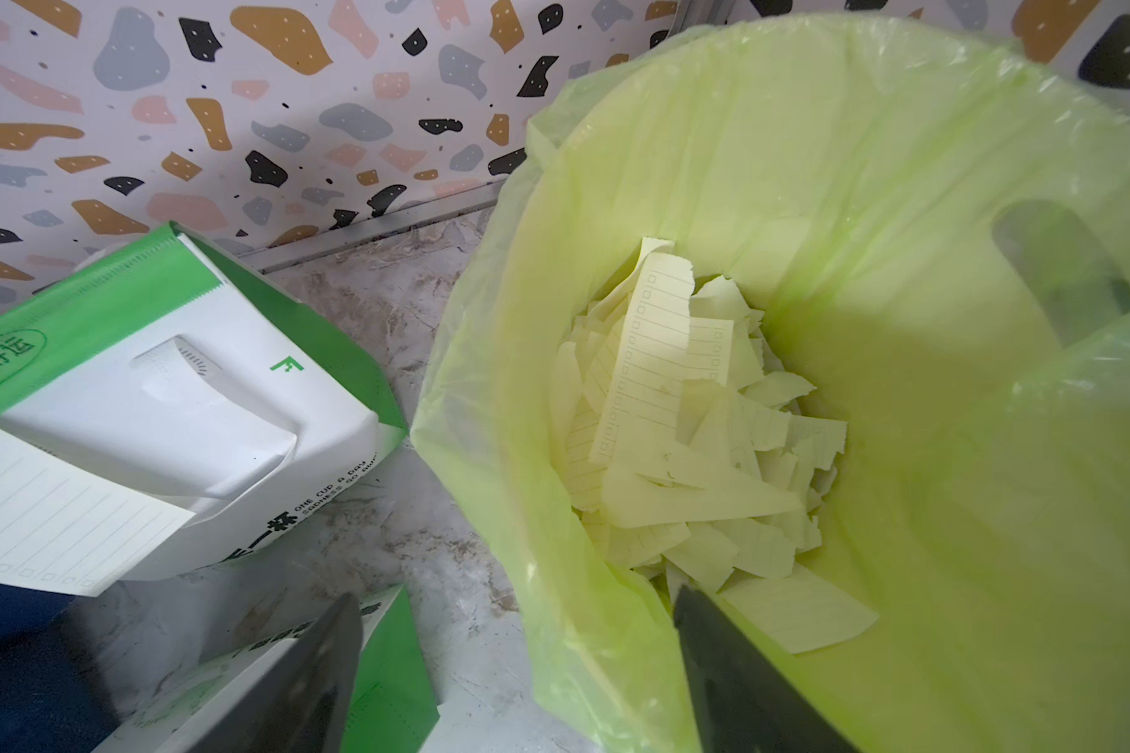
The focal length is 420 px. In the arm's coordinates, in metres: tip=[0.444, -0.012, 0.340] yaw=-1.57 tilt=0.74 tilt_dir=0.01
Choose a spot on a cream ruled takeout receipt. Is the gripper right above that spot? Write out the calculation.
Cream ruled takeout receipt: pixel (30, 524)
Where the gripper would land: (526, 529)
Error right in the picture ~ -0.253 m
Error up in the picture ~ 0.009 m
Picture right, in the arm's axes = (cos(yaw), sin(yaw)) = (cos(-1.57), sin(-1.57)) = (0.001, -1.000)
Picture up, in the arm's axes = (-sin(yaw), cos(yaw)) = (1.000, 0.001)
Move = error right * picture right + error up * picture up = -0.253 * (0.001, -1.000) + 0.009 * (1.000, 0.001) = (0.009, 0.253) m
Target = tip + move = (0.444, -0.012) + (0.009, 0.253) = (0.453, 0.241) m
Distance to move = sqrt(0.009**2 + 0.253**2) = 0.253 m
Lined up (within 0.02 m)? 0.253 >= 0.02, so no
